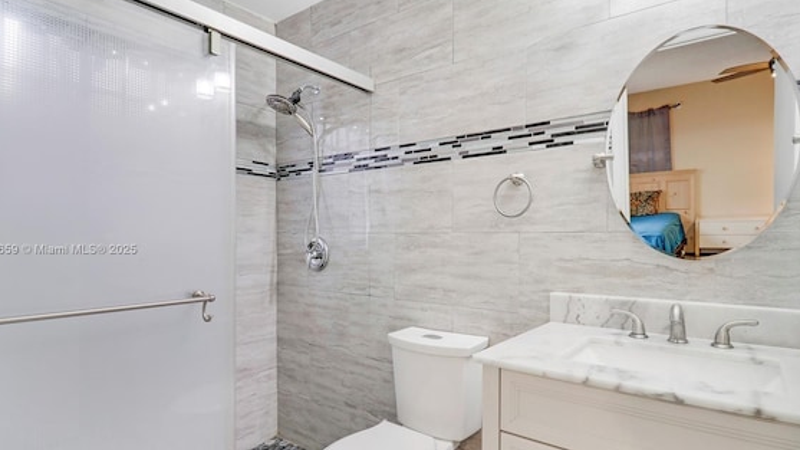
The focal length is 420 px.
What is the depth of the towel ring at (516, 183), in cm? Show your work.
Edge pixels: (513, 173), (513, 218)
Actual size ≈ 16.5 cm
Apparent size = 218 − 173 = 45 px
Distance = focal length × actual size ÷ apparent size = 420 × 16.5 ÷ 45 = 154.0 cm
